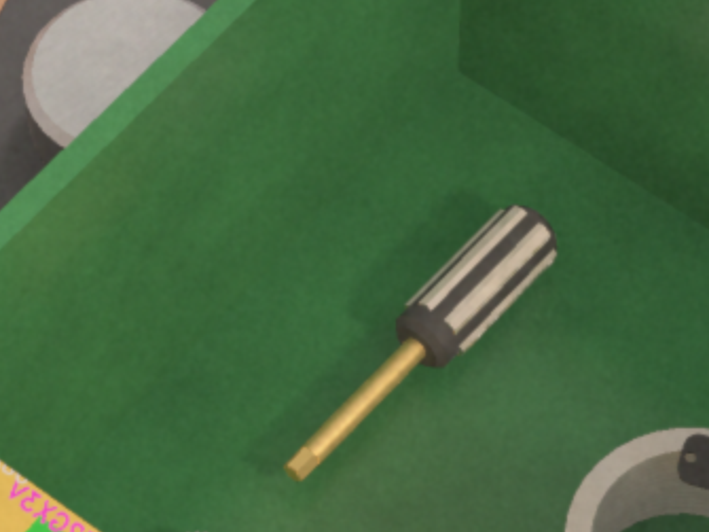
The screwdriver @ column 445, row 316: less than 53 centimetres from camera? Yes or no?
Answer:
No.
How far from the camera would you say point column 684, row 206 is? No need to be exact. Say it as you would aloud.
Answer:
One hundred seventeen centimetres.
What's the camera depth reading for point column 707, row 208? No need to be exact. Say it as you would aloud.
Answer:
One hundred sixteen centimetres.
What distance is point column 310, row 181 from the camera at? No need to be exact. Say it as you would aloud.
Answer:
One hundred fifteen centimetres.
How far into the scene is point column 111, row 37, counting from the camera? No need to be exact. Say it as you would aloud.
Answer:
One hundred eighteen centimetres.
what's the real distance point column 271, row 516 to the screwdriver @ column 445, row 316
No need to be exact. Say it as you would aloud.
Answer:
Ten centimetres.
